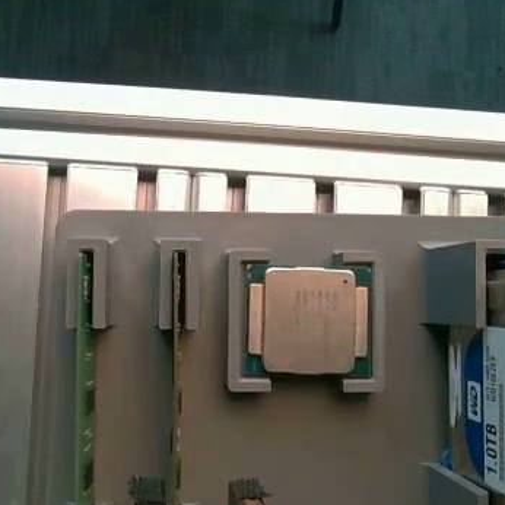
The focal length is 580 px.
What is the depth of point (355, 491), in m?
0.245
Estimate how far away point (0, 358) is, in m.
0.250
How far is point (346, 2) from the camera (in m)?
1.154
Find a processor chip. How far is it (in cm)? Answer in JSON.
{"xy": [310, 301], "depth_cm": 23.4}
